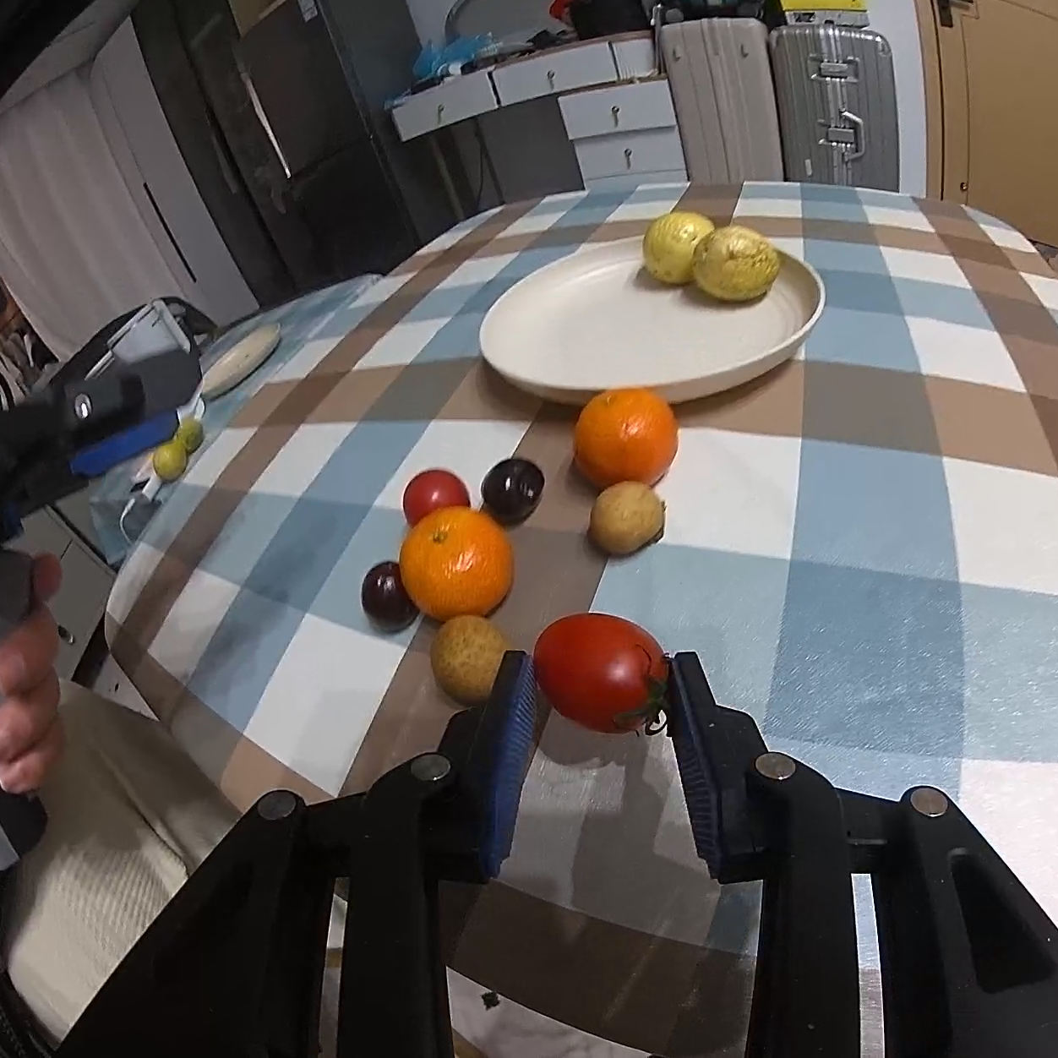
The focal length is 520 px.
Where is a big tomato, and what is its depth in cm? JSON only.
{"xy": [600, 672], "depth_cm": 11.9}
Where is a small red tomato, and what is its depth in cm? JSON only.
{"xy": [433, 497], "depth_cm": 22.5}
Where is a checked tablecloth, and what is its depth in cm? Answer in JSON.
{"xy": [911, 510], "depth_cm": 19.8}
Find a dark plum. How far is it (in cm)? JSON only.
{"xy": [386, 595], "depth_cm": 20.5}
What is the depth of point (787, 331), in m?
0.287
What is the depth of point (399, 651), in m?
0.211
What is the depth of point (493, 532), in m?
0.204
